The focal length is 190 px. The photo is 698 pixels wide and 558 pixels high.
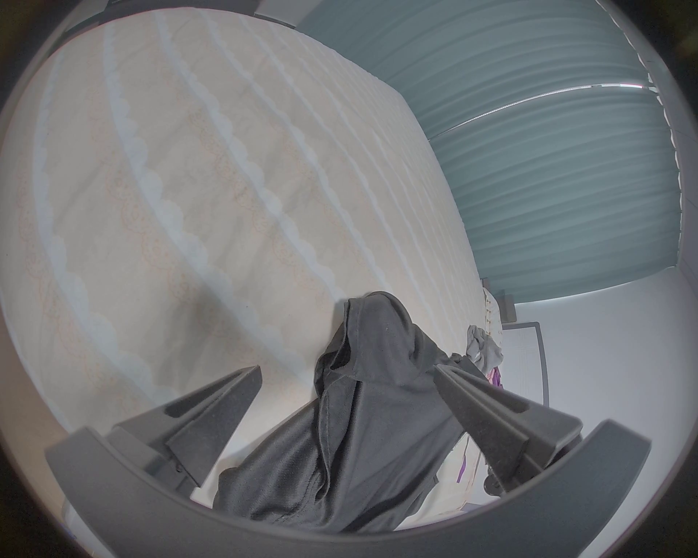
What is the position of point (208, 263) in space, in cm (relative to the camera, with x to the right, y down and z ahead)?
(-9.2, -1.0, 10.7)

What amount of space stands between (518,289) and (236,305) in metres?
2.172

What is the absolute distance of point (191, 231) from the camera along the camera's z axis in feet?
0.328

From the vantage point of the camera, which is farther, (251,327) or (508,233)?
(508,233)

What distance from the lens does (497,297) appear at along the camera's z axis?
5.226 ft

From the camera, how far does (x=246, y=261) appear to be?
12.6 centimetres

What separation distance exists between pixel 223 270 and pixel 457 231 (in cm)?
95.6

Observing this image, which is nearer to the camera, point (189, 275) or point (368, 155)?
point (189, 275)

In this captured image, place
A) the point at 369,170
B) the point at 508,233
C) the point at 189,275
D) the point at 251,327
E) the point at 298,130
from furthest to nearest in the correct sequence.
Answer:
the point at 508,233 > the point at 369,170 > the point at 298,130 > the point at 251,327 > the point at 189,275

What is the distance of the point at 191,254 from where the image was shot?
99mm

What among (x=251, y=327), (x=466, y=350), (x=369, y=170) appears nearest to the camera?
(x=251, y=327)

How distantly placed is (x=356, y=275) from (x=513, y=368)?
1.644 meters

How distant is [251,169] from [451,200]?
1.081m

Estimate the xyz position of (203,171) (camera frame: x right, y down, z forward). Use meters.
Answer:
(-0.108, -0.080, 0.106)

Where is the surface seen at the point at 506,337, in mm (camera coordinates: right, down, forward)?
(1357, 503, 1280)

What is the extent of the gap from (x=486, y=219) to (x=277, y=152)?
5.418 feet

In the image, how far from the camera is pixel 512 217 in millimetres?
1142

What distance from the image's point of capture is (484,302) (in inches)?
49.26

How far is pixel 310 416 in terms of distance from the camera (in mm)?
132

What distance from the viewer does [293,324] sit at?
146 mm

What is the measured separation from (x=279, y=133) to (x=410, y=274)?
0.277m

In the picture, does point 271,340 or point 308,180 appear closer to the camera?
point 271,340

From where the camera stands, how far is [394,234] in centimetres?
29.7
